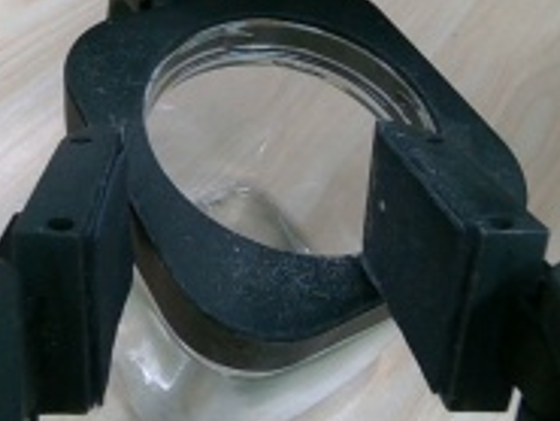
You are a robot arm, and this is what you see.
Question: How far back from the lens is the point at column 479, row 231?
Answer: Maybe 7.2 centimetres.

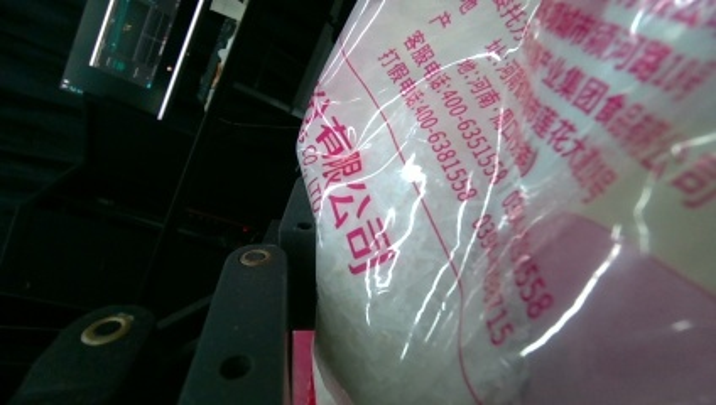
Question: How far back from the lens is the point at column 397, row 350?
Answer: Maybe 6.9 centimetres.

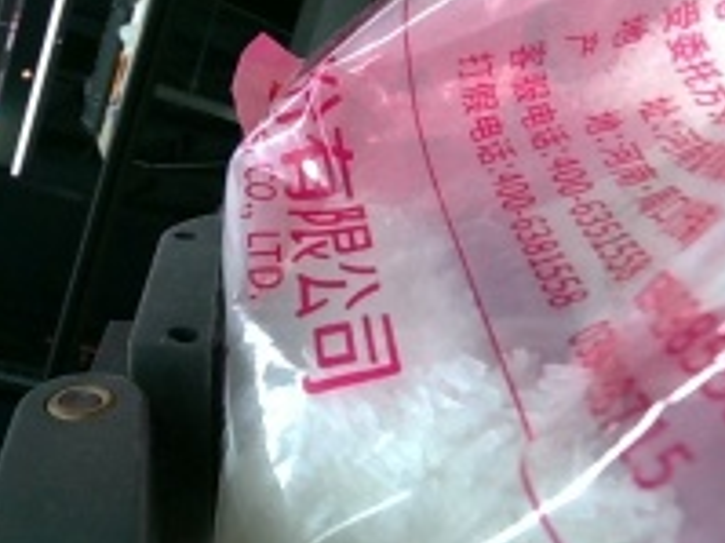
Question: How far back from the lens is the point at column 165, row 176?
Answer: Maybe 164.2 centimetres.

